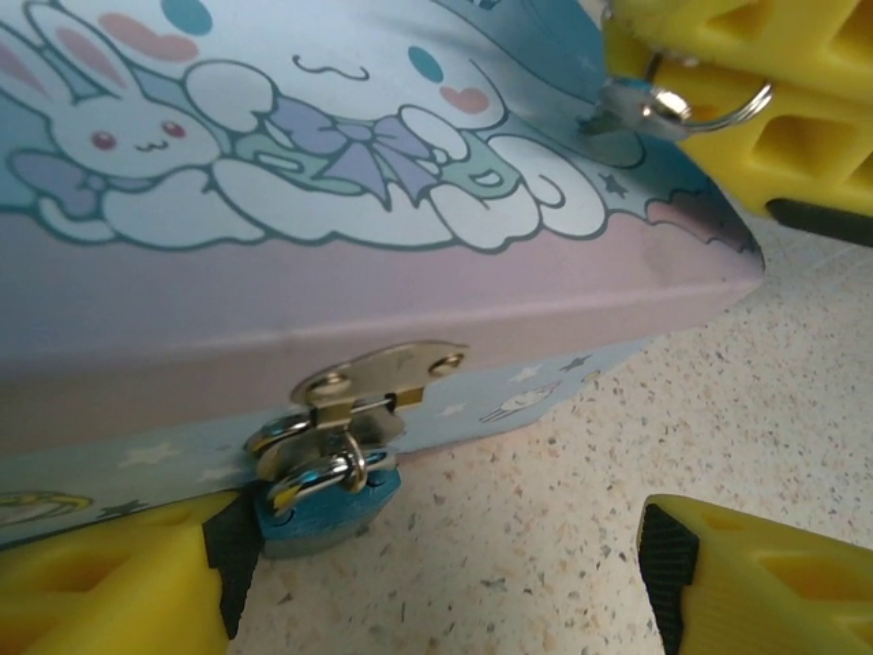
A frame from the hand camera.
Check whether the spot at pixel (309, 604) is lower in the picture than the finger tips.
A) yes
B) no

A)

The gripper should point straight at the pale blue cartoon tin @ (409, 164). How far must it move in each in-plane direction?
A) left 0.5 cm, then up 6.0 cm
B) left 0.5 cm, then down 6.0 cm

A)

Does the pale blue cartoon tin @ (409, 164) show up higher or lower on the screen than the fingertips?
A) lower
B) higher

B)

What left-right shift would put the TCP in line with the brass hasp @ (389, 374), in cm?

Left 0.7 cm.

